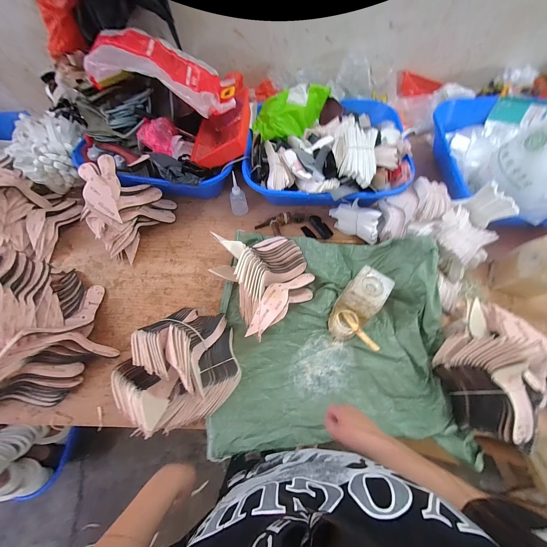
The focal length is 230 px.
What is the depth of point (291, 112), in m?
0.89
